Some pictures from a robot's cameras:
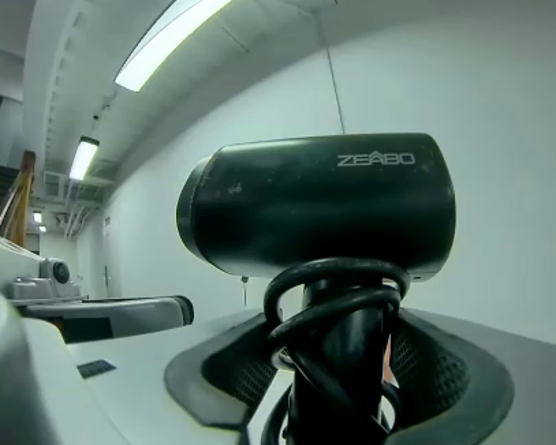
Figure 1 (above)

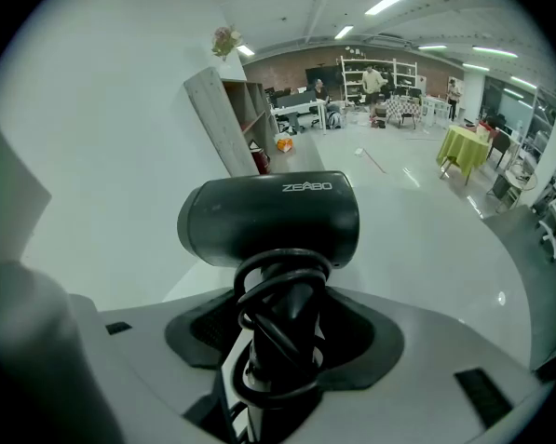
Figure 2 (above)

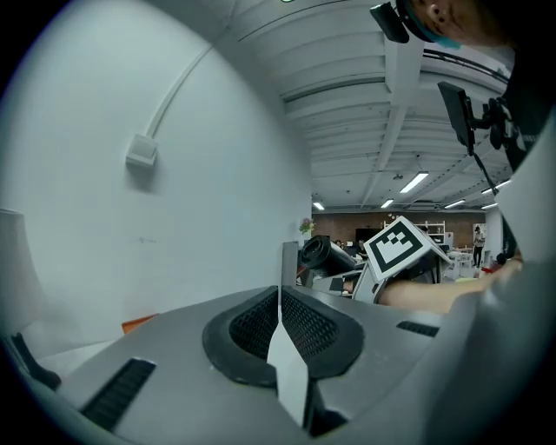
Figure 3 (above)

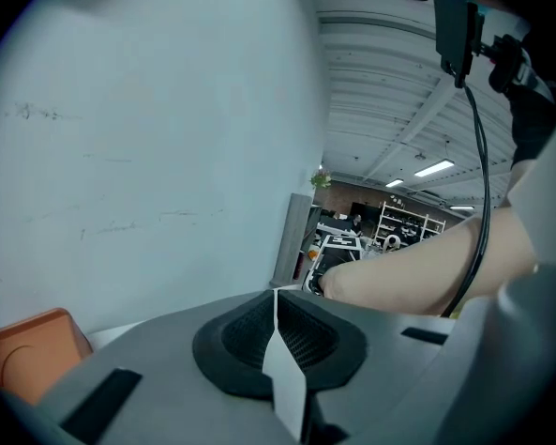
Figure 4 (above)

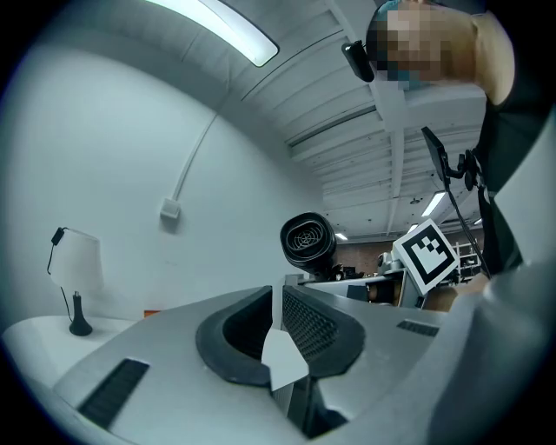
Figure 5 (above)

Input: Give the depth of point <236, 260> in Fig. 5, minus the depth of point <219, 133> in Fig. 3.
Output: 299 millimeters
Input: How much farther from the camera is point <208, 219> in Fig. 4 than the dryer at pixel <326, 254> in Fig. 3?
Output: 106 millimeters
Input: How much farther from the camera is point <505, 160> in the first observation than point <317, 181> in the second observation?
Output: 328 millimeters
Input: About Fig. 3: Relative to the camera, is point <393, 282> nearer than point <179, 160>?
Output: Yes
